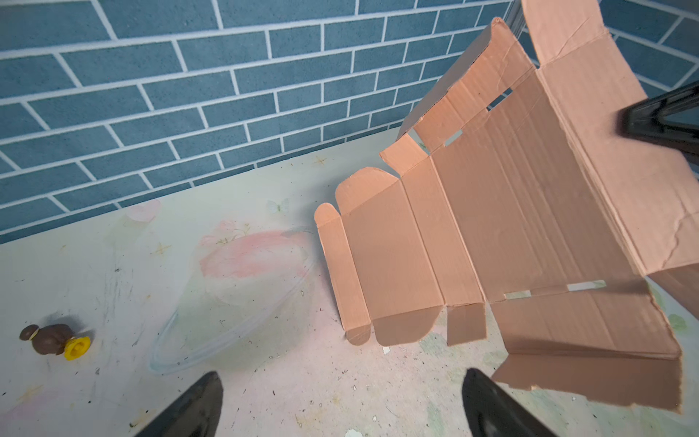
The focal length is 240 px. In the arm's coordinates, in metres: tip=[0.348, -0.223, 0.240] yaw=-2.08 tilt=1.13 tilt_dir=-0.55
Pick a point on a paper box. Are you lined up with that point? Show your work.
Paper box: pixel (544, 204)
Going straight down, the gripper lands at: (321, 423)
Error right in the picture ≈ 0.158 m
Error up in the picture ≈ 0.112 m
Picture right, in the arm's axes = (cos(yaw), sin(yaw)) = (cos(-2.08), sin(-2.08)) = (-0.487, -0.873)
Picture up, in the arm's axes = (-sin(yaw), cos(yaw)) = (0.873, -0.487)
Move = error right × picture right + error up × picture up = 0.158 × (-0.487, -0.873) + 0.112 × (0.873, -0.487) = (0.021, -0.192) m
New position = tip + move = (0.348, -0.223) + (0.021, -0.192) = (0.369, -0.415) m
Length of the move = √(0.021² + (-0.192)²) = 0.193 m
Lined up (within 0.02 m)? 0.193 ≥ 0.02, so no
